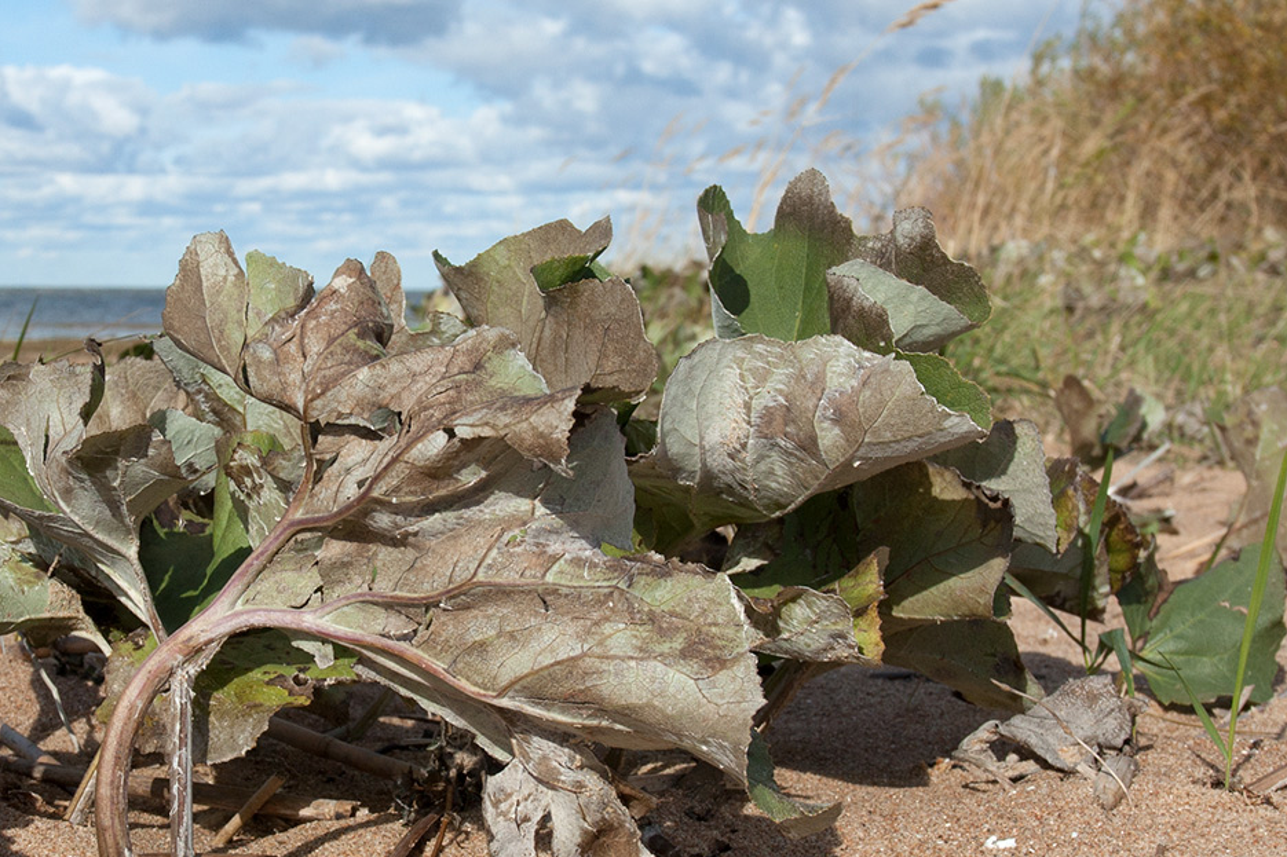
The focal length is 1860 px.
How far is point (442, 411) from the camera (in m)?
0.710
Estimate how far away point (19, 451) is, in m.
0.791
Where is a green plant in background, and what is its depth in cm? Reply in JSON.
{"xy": [1246, 630], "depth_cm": 97.7}
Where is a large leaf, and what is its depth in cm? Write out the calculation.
Location: (788, 425)
Edges: (635, 467), (969, 418)
Span in the image = √((969 − 635)² + (467 − 418)²) = 338 px
True span ≈ 14.2 cm
Distance from the camera = focal length × true span ÷ span in the image = 1860 × 14.2 ÷ 338 = 78.1 cm
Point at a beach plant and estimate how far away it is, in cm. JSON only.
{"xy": [520, 516], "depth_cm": 73.3}
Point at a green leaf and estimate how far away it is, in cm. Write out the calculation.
Location: (76, 465)
Edges: (3, 372), (157, 627)
Span in the image = √((157 − 3)² + (627 − 372)²) = 298 px
True span ≈ 12.4 cm
Distance from the camera = focal length × true span ÷ span in the image = 1860 × 12.4 ÷ 298 = 77.4 cm
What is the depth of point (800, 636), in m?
0.768
